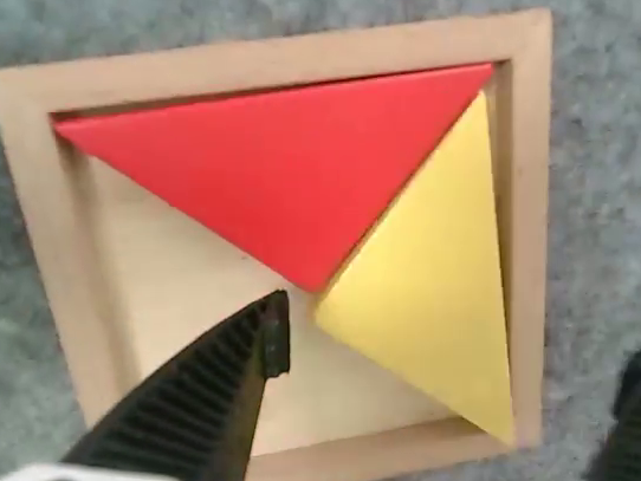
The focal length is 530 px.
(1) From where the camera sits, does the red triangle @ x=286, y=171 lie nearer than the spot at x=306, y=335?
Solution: Yes.
